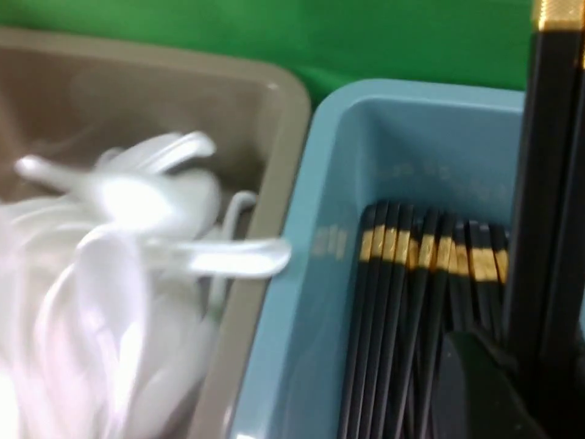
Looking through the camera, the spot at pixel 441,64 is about 30 cm away.
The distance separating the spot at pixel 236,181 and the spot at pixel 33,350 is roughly 16 cm.
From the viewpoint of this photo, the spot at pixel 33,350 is 24 cm away.
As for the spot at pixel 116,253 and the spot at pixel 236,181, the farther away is the spot at pixel 236,181.
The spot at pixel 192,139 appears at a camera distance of 33 cm.
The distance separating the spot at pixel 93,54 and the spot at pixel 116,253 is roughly 14 cm.
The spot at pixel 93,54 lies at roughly 33 cm from the camera.
